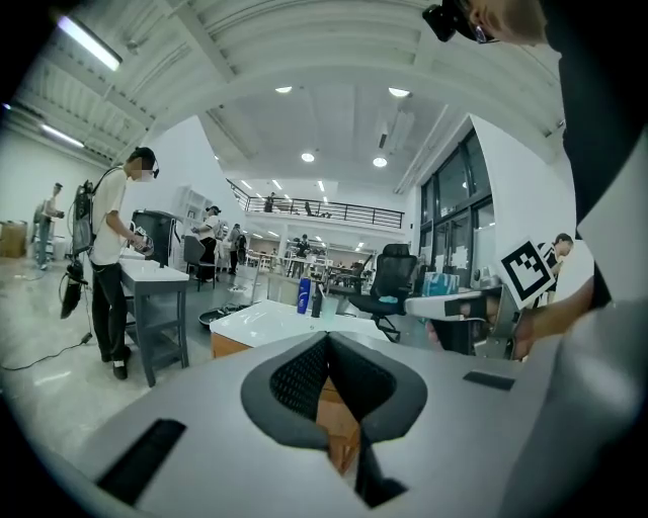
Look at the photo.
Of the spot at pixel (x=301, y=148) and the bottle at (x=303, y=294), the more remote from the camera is the spot at pixel (x=301, y=148).
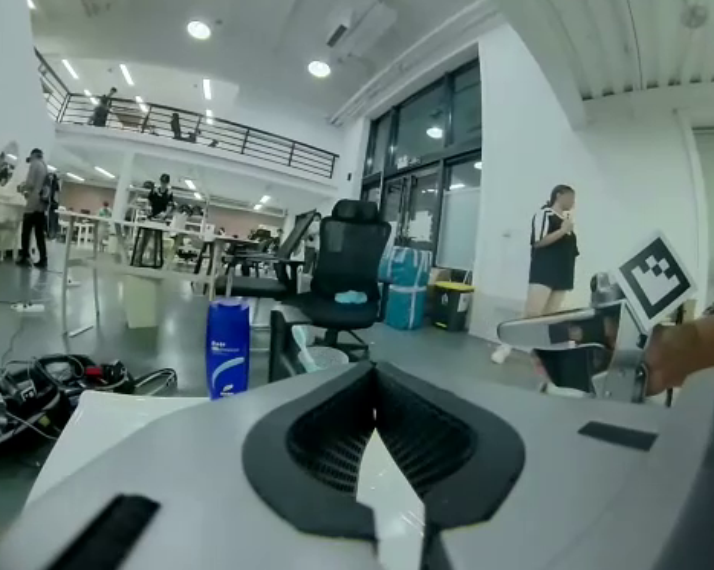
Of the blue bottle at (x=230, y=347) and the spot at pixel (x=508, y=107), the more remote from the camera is the spot at pixel (x=508, y=107).
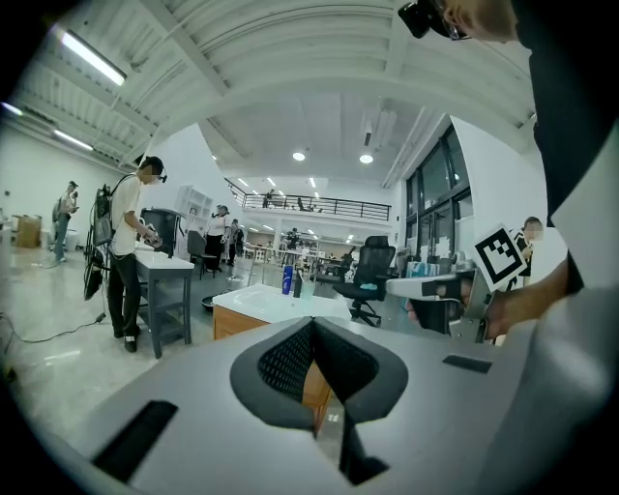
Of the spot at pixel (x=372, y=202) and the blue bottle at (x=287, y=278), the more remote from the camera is the spot at pixel (x=372, y=202).
